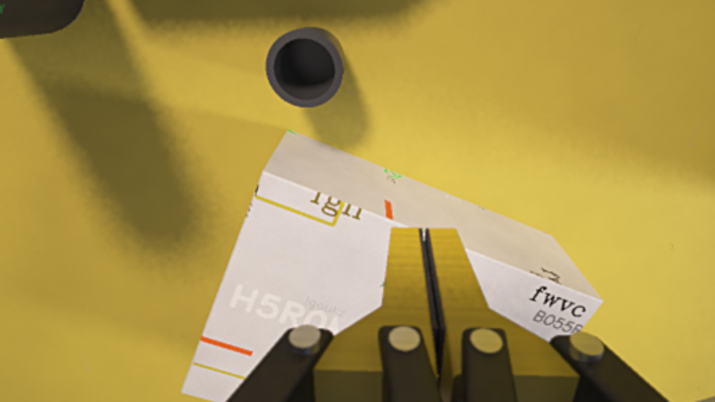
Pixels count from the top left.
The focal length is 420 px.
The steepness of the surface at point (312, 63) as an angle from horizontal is 0°.
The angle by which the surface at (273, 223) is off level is 0°.
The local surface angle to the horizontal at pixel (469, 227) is 90°.
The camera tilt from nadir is 26°.
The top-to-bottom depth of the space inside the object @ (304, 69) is 0.030 m.
